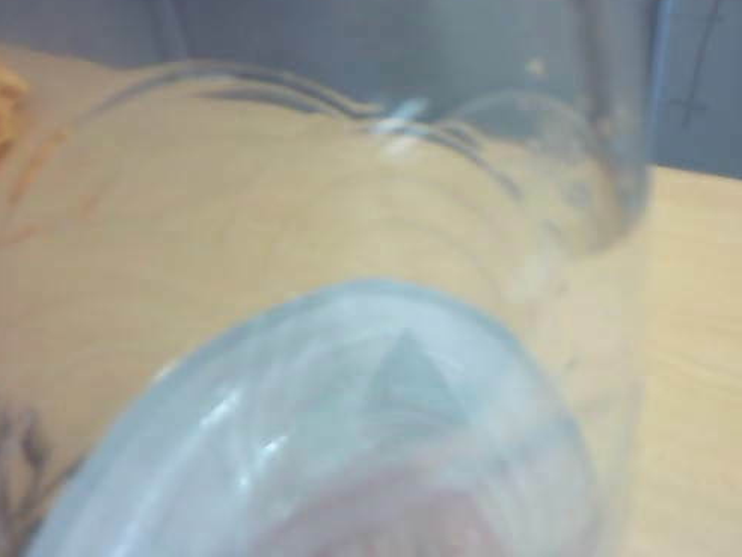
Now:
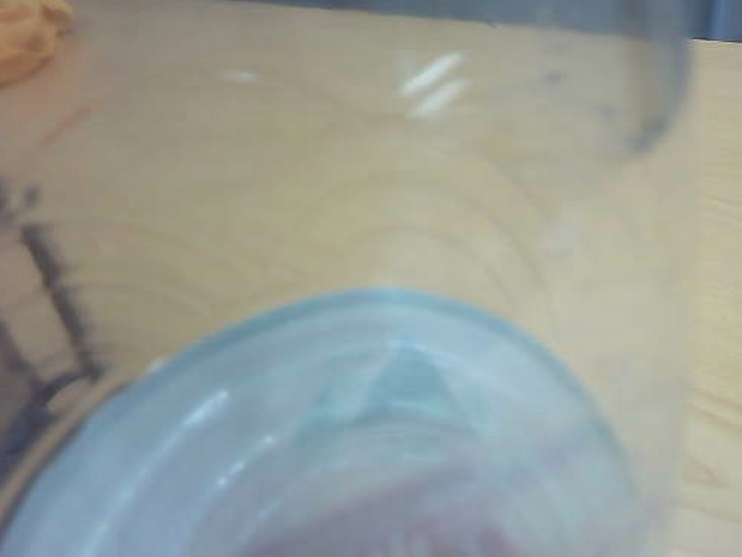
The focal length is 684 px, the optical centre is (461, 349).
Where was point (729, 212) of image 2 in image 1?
[655, 358]
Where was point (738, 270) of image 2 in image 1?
[662, 422]
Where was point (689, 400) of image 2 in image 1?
out of view
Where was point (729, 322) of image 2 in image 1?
[653, 476]
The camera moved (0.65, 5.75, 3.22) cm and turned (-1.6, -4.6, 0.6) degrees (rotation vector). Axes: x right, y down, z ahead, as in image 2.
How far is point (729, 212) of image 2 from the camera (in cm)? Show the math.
Match in image 1: (655, 358)
Lens distortion: small
Without the rotation = (655, 358) rotated by (1.6, 4.6, -0.6) degrees = (716, 336)
Parallax in y = 336 - 212 = 124 px
Pixels from centre = 336 - 349 = -13 px
Depth = (focal length * move down - pixels from centre * move ahead) / parallax = (684 * 5.75 - (-13) * 3.22) / 124 = (3933 - (-41.86)) / 124 = 3974.86 / 124 = 32.1 cm
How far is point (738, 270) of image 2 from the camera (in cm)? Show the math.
Match in image 1: (662, 422)
Lens distortion: small
Without the rotation = (662, 422) rotated by (1.6, 4.6, -0.6) degrees = (723, 402)
Parallax in y = 402 - 270 = 132 px
Pixels from centre = 402 - 349 = 53 px
Depth = (focal length * move down - pixels from centre * move ahead) / parallax = (684 * 5.75 - 53 * 3.22) / 132 = (3933 - 170.66) / 132 = 3762.34 / 132 = 28.5 cm
